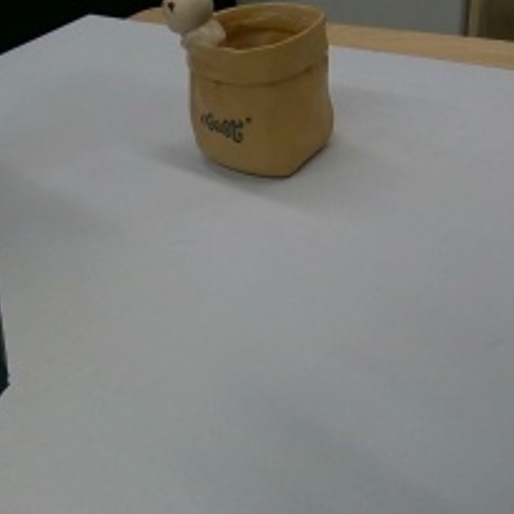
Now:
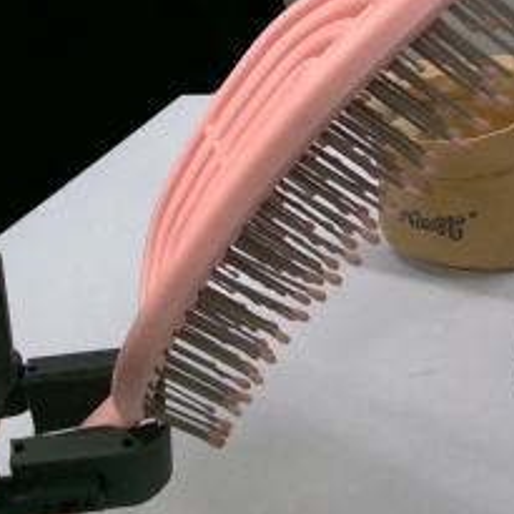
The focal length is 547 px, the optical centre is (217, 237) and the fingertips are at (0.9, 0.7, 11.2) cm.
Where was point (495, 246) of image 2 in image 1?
[267, 153]
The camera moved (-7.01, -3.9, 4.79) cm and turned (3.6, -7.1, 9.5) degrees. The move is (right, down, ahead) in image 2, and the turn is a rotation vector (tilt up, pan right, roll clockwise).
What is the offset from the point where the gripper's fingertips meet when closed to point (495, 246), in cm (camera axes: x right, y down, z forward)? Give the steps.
In image 1: (267, 153)
Lens distortion: small
Corrected for the turn = (267, 153) rotated by (-3.6, 7.1, -9.5) degrees = (324, 174)
Parallax in x = 324 - 495 = -171 px
Pixels from centre = 324 - 217 = 107 px
Depth = (focal length · move right - pixels from centre · move ahead) / parallax = (547 · (-7.01) - 107 · 4.79) / (-171) = (-3834.47 - 512.53) / (-171) = -4347 / (-171) = 25.4 cm
Right of the camera = (x - centre x) · depth / focal length = (495 - 217) · 25.4 / 547 = 12.9 cm
Down from the camera = (y - centre y) · depth / focal length = (246 - 237) · 25.4 / 547 = 0.4 cm
Offset = (right, down, depth) - fingertips = (12.9, 0.4, 25.4) - (0.9, 0.7, 11.2) = (12.0, -0.3, 14.2) cm
Would closing now pinch that exact spot? no
